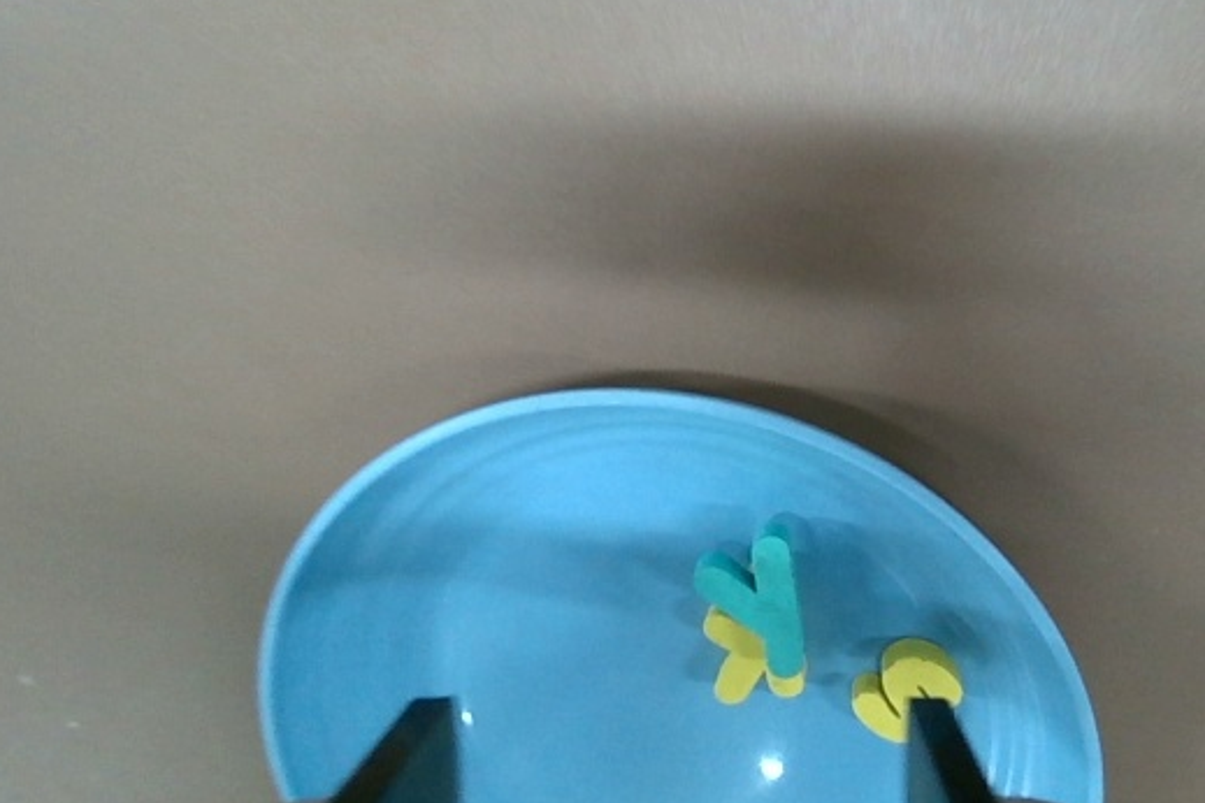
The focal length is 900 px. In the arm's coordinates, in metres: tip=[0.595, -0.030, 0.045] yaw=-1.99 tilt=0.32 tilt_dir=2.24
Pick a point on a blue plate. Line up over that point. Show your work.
Blue plate: at (502, 569)
Where the gripper would land: (716, 612)
Offset right in the picture: about -0.052 m
Offset up in the picture: about 0.002 m
Picture right, in the arm's axes = (cos(yaw), sin(yaw)) = (cos(-1.99), sin(-1.99)) = (-0.407, -0.913)
Picture up, in the arm's axes = (-sin(yaw), cos(yaw)) = (0.913, -0.407)
Move = offset right * picture right + offset up * picture up = -0.052 * (-0.407, -0.913) + 0.002 * (0.913, -0.407) = (0.023, 0.047) m
Goal = tip + move = (0.595, -0.030) + (0.023, 0.047) = (0.618, 0.017) m
Length of the move = sqrt(0.023^2 + 0.047^2) = 0.052 m
Lined up before the move (within 0.02 m)? 0.052 >= 0.02, so no
